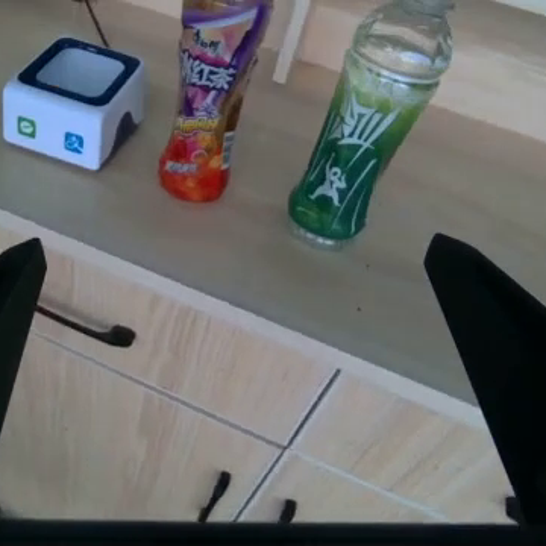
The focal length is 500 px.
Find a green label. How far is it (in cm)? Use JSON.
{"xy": [361, 125], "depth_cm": 33.4}
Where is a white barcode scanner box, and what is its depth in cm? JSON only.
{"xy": [72, 103], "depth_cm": 40.8}
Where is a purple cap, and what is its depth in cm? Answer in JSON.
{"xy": [208, 100], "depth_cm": 36.8}
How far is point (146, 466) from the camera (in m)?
0.613
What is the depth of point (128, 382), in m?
0.478
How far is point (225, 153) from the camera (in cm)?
41.2
